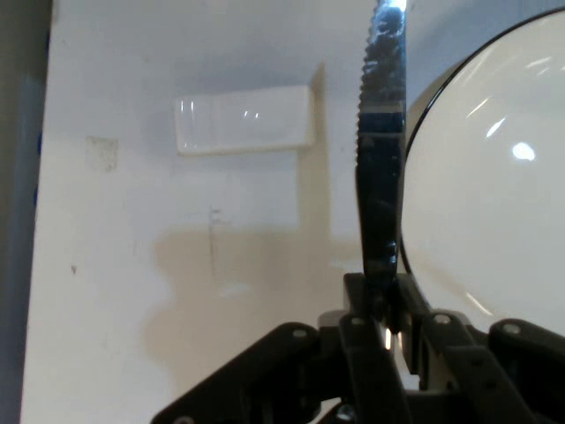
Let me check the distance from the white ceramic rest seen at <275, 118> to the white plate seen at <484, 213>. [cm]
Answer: Approx. 11.8 cm.
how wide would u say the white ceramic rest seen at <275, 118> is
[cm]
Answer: Approx. 3.1 cm.
